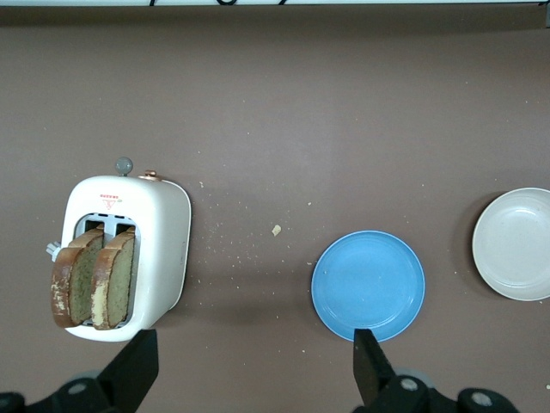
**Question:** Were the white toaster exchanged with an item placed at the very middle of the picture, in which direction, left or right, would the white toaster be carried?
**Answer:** Right.

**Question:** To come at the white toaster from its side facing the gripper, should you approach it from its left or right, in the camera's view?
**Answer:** Right.

